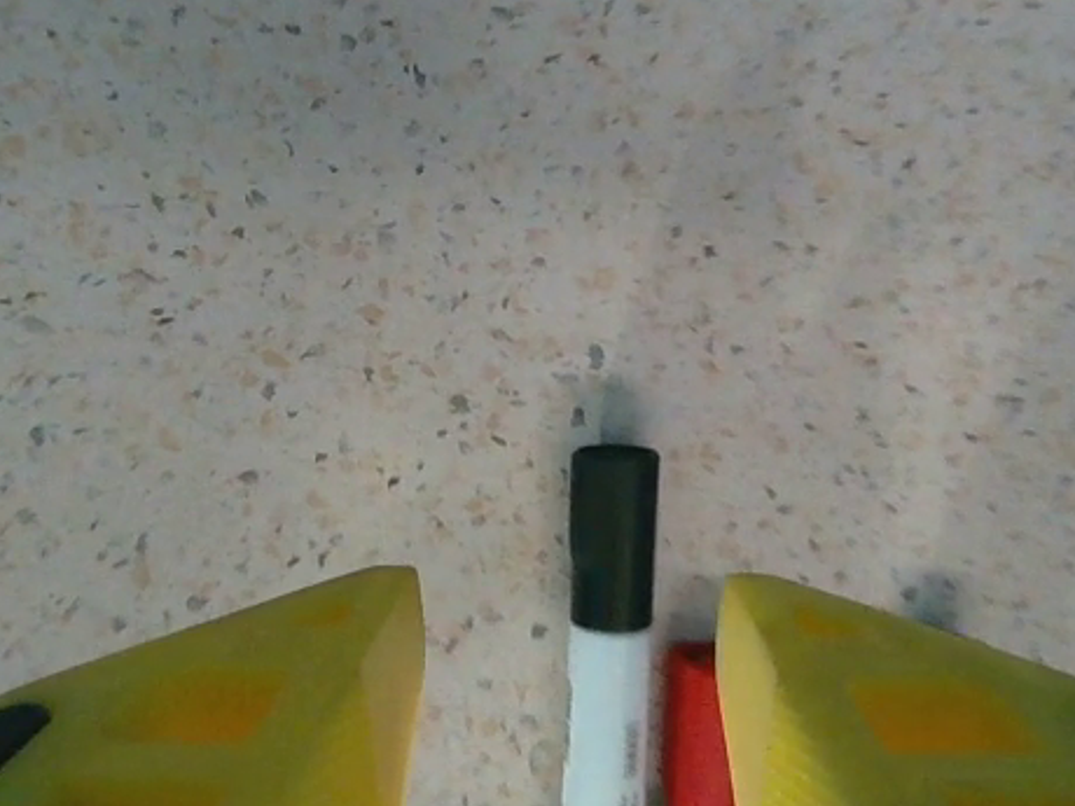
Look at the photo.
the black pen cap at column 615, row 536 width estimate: 15 mm
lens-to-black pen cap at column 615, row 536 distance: 157 mm
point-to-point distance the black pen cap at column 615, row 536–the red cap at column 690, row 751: 41 mm
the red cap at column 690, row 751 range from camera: 160 mm
